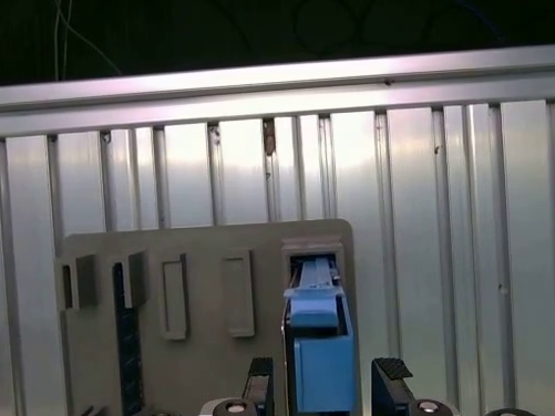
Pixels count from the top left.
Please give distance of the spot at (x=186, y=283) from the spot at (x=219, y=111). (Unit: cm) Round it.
Around 12 cm, point to point.
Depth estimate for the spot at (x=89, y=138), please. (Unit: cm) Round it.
It's about 33 cm away.
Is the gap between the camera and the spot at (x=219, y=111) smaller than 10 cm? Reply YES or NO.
NO
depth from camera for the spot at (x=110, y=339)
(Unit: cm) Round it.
Roughly 32 cm from the viewpoint.
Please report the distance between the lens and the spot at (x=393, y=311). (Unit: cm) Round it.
About 31 cm.
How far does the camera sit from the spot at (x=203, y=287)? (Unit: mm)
The depth is 309 mm.
